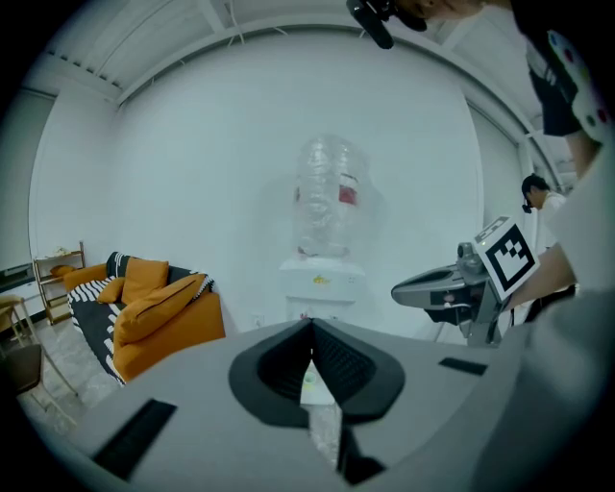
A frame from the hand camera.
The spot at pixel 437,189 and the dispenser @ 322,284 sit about 89.9 cm from each other.
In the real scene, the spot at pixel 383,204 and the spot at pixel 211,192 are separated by 97.5 cm, point to point.
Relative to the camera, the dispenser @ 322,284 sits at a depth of 46.7 cm.
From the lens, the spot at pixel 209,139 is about 68.8 cm away.
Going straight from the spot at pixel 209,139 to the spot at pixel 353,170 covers 91.0 cm.
